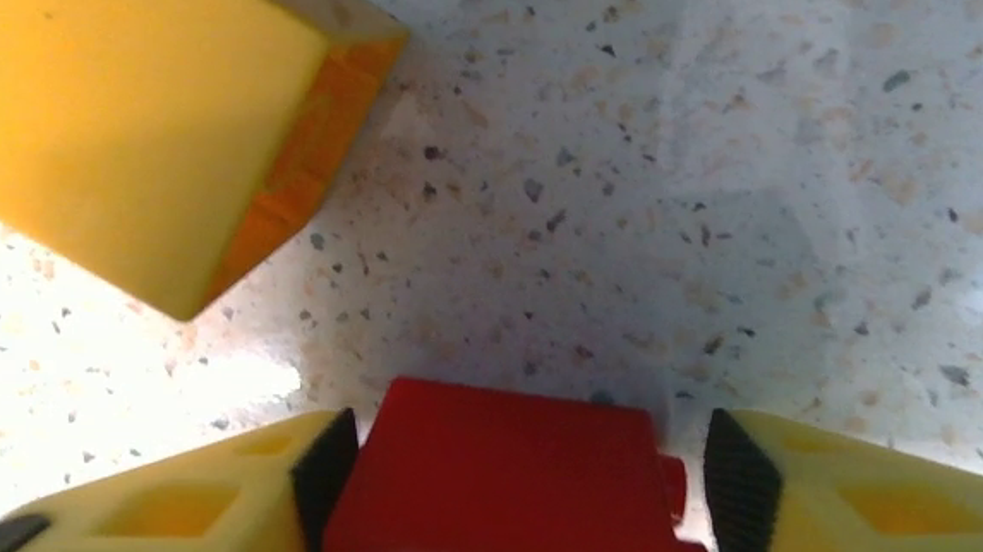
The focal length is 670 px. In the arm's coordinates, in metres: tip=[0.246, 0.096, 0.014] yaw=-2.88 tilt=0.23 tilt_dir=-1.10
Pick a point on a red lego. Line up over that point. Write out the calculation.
Red lego: pixel (512, 487)
Going straight down, the gripper lands at: (532, 444)
Gap right in the picture ≈ -0.002 m
Gap up in the picture ≈ 0.006 m (measured in the arm's xy plane; from this camera angle, the point appears below the landing spot)
Picture right, in the arm's axes = (cos(yaw), sin(yaw)) = (cos(-2.88), sin(-2.88)) = (-0.966, -0.259)
Picture up, in the arm's axes = (-sin(yaw), cos(yaw)) = (0.259, -0.966)
Move = gap right × picture right + gap up × picture up = -0.002 × (-0.966, -0.259) + 0.006 × (0.259, -0.966) = (0.003, -0.005) m
New position = tip + move = (0.246, 0.096) + (0.003, -0.005) = (0.249, 0.091) m
Length of the move = √(0.003² + (-0.005)²) = 0.006 m
Lined up before moving (within 0.02 m)? 0.006 < 0.02, so yes
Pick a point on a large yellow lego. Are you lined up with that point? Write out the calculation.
Large yellow lego: pixel (144, 105)
Going straight down, the gripper lands at: (532, 444)
Gap right in the picture ≈ -0.032 m
Gap up in the picture ≈ 0.050 m
Picture right, in the arm's axes = (cos(yaw), sin(yaw)) = (cos(-2.88), sin(-2.88)) = (-0.966, -0.259)
Picture up, in the arm's axes = (-sin(yaw), cos(yaw)) = (0.259, -0.966)
Move = gap right × picture right + gap up × picture up = -0.032 × (-0.966, -0.259) + 0.050 × (0.259, -0.966) = (0.044, -0.040) m
New position = tip + move = (0.246, 0.096) + (0.044, -0.040) = (0.290, 0.056) m
Length of the move = √(0.044² + (-0.040)²) = 0.059 m
Lined up (within 0.02 m)? 0.059 ≥ 0.02, so no
